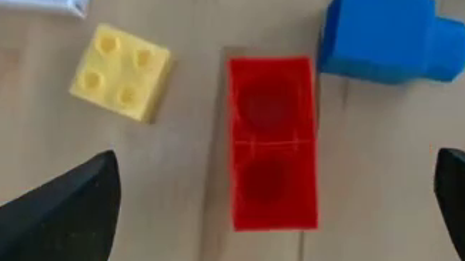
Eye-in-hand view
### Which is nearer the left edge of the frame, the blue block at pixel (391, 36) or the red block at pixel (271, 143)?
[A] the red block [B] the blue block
A

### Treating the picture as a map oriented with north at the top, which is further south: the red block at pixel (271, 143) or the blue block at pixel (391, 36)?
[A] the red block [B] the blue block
A

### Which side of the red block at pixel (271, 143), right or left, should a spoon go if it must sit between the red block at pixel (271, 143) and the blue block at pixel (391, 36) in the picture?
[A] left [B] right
B

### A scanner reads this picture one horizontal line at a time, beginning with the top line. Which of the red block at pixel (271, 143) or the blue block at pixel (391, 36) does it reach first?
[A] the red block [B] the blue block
B

